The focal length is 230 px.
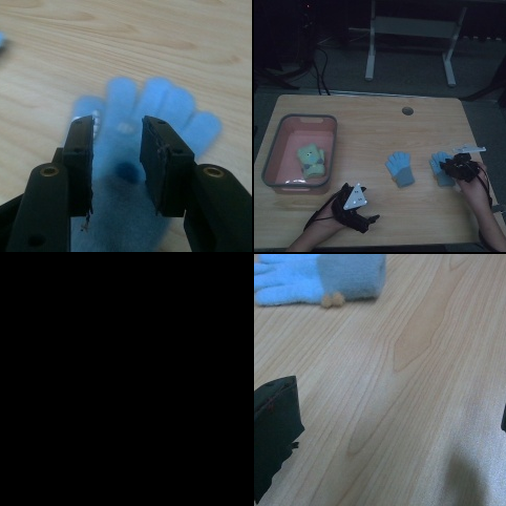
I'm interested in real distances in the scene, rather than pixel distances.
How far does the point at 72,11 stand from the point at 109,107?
0.103 m

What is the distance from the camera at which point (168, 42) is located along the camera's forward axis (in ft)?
0.601

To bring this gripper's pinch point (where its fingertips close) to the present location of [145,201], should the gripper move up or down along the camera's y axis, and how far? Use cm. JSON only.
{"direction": "down", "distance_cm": 2.9}

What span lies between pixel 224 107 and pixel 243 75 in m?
0.034

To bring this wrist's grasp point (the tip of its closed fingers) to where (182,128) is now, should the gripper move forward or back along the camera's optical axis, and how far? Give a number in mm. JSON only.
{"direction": "forward", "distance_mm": 36}

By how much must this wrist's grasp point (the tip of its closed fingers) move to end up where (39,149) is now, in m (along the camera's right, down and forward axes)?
(-0.047, 0.008, 0.024)

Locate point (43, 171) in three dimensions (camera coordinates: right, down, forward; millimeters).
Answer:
(-26, 14, 69)

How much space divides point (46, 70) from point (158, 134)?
0.364 feet

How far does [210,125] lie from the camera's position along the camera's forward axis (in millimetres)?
153

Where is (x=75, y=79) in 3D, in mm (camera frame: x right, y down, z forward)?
(-36, -34, 162)

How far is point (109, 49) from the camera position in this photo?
0.577 feet

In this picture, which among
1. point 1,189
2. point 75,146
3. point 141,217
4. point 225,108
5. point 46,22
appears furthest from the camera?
point 46,22

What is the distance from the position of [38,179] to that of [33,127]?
0.284ft

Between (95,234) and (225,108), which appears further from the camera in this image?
(225,108)

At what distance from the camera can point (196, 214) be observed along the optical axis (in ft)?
0.229

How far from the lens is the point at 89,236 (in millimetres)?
95

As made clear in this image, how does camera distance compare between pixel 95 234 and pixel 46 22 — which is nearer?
pixel 95 234

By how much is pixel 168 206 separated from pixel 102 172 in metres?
0.044

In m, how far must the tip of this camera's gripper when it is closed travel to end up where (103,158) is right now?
0.015

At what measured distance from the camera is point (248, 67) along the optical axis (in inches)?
7.03

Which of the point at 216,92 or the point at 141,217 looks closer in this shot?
the point at 141,217

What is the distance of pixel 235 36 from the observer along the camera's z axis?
0.628 ft

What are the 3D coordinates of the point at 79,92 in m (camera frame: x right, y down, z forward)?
(-0.033, -0.024, 0.157)

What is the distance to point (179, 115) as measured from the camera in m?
0.152

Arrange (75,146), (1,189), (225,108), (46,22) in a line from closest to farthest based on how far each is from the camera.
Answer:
(75,146) < (1,189) < (225,108) < (46,22)

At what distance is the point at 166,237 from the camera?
10.6cm

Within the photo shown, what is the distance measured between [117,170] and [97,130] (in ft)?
0.094
